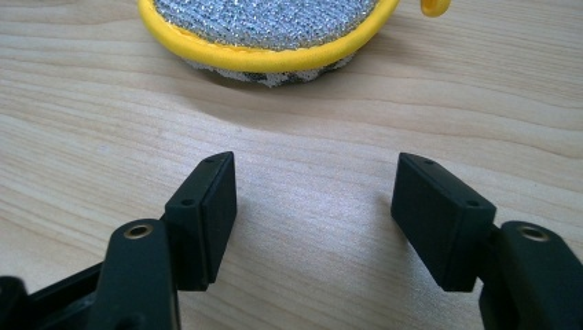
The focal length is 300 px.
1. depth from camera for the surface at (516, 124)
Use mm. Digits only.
126
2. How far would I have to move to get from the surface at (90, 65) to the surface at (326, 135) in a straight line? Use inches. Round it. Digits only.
5
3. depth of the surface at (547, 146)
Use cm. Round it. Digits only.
12
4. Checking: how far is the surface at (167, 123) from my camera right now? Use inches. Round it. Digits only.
5
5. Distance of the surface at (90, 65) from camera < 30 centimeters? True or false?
true
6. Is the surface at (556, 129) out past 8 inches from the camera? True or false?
false
